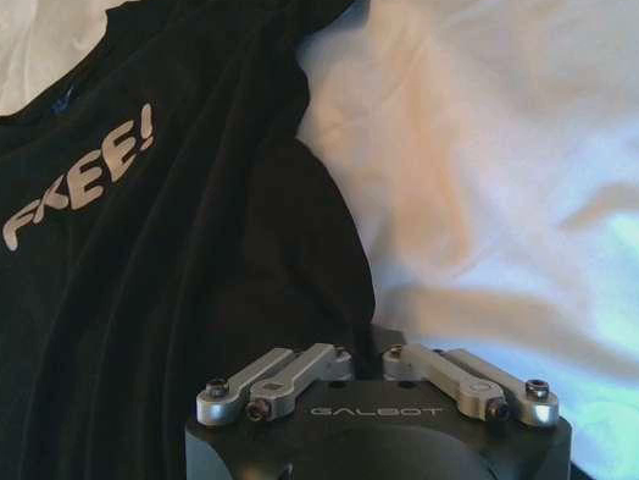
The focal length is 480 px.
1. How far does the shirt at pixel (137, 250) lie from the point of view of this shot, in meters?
Approximately 0.300 m
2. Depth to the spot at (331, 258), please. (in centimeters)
Approximately 24.0 cm
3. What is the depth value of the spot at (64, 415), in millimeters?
Approximately 297 mm
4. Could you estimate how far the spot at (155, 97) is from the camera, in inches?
Approximately 15.2 in
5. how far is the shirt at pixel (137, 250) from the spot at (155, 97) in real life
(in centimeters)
Approximately 15.0 cm
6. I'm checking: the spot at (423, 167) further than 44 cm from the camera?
No
